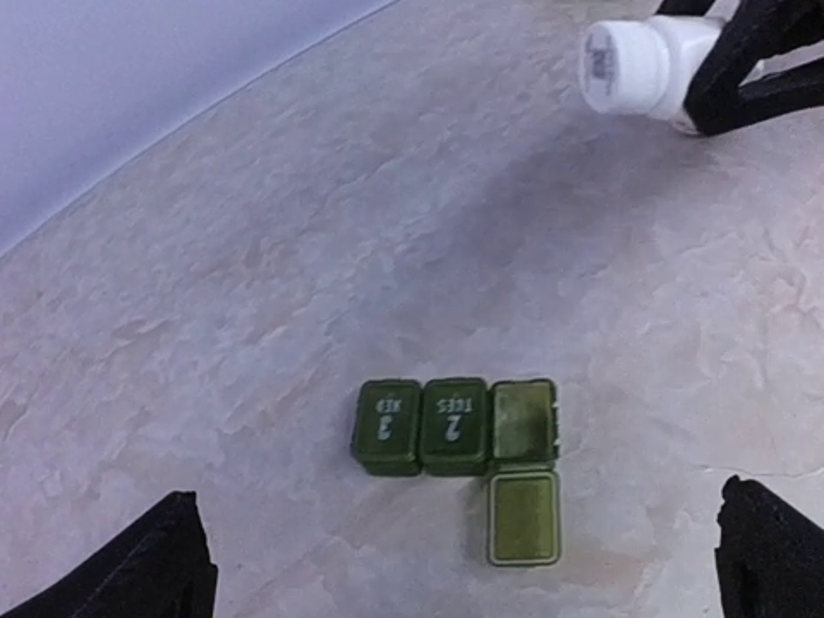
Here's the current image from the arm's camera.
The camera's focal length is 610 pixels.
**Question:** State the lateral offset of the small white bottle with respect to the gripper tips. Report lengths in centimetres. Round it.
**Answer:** 5cm right.

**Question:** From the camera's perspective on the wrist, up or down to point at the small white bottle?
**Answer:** Up.

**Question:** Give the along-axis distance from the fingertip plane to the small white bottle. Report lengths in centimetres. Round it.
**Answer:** About 9cm.

